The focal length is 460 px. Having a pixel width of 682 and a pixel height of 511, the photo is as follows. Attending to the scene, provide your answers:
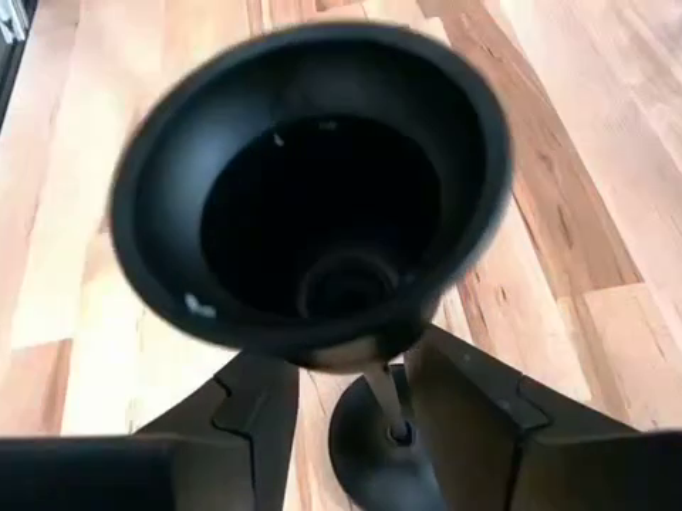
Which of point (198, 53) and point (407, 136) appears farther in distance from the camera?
point (198, 53)

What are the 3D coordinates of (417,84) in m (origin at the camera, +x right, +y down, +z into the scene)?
(0.011, -0.024, 0.065)

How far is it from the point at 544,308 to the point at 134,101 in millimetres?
326

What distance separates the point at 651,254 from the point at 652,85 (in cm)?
11.9

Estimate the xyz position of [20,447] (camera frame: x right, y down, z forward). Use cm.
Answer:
(-2.4, 1.4, 3.3)

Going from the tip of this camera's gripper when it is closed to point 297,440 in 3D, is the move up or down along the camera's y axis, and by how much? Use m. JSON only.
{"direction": "down", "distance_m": 0.071}

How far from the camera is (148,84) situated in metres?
0.360

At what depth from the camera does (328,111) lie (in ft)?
0.244

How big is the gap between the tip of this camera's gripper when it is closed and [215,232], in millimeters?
48

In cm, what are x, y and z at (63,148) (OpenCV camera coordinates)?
(-21.4, -8.3, 34.1)

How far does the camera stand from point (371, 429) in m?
0.204

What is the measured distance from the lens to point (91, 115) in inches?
13.90

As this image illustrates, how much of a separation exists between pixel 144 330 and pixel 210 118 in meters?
0.223

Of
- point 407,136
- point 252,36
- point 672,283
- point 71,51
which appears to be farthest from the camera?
point 71,51

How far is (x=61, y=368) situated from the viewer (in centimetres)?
25.6

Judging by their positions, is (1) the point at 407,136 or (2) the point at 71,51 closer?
(1) the point at 407,136

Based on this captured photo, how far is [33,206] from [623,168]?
1.254 feet

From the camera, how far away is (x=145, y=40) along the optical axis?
38.9 centimetres

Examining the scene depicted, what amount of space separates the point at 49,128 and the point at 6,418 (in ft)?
0.742

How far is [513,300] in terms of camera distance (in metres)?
0.238

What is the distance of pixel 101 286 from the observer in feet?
0.911

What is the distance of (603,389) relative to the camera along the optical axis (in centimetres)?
21.3

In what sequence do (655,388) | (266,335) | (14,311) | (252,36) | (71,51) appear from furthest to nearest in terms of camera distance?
(71,51) → (252,36) → (14,311) → (655,388) → (266,335)

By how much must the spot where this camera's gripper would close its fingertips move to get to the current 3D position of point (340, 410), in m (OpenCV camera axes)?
(-0.005, 0.055, 0.106)

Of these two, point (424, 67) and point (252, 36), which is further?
point (252, 36)

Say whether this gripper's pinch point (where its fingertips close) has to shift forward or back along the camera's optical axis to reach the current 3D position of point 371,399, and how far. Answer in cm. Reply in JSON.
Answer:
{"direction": "forward", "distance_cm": 10.5}

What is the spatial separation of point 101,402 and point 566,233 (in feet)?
0.874
